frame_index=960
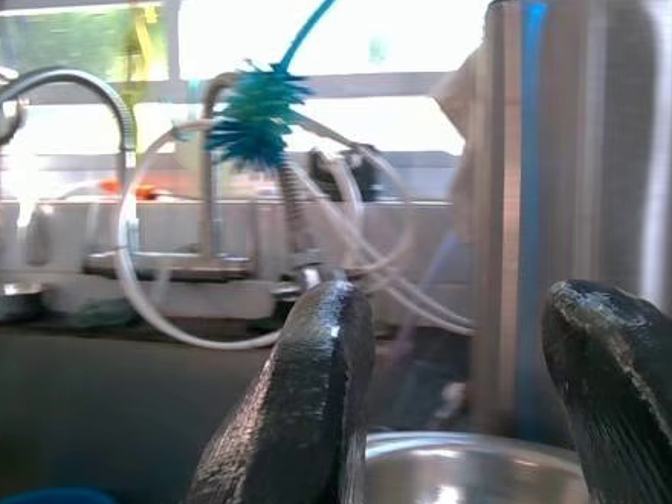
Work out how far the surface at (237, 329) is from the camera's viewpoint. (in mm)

628 mm

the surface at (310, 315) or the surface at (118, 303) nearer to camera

the surface at (310, 315)

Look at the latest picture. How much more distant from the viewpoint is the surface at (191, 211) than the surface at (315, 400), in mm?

603 mm

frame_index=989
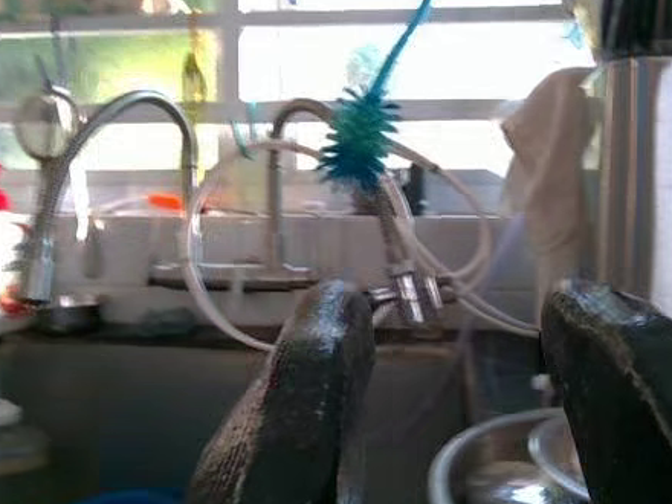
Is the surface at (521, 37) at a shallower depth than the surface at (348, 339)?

no

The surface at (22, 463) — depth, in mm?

639 mm

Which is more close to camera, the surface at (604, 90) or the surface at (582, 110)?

the surface at (604, 90)

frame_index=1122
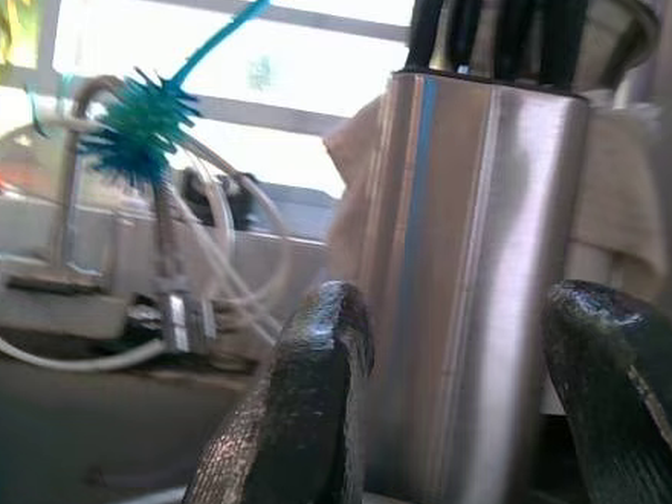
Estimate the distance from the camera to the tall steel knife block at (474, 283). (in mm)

307 mm

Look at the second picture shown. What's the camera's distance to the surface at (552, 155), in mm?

494 mm

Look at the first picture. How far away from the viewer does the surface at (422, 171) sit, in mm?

663 mm

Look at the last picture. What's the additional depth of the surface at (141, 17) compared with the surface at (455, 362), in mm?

329 mm

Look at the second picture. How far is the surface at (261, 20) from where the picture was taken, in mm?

710 mm

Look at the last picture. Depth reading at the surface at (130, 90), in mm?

438 mm

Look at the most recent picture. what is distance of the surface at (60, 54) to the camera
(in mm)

633 mm

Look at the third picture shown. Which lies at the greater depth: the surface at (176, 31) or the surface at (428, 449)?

the surface at (176, 31)

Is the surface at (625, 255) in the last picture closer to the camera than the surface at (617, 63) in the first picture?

no

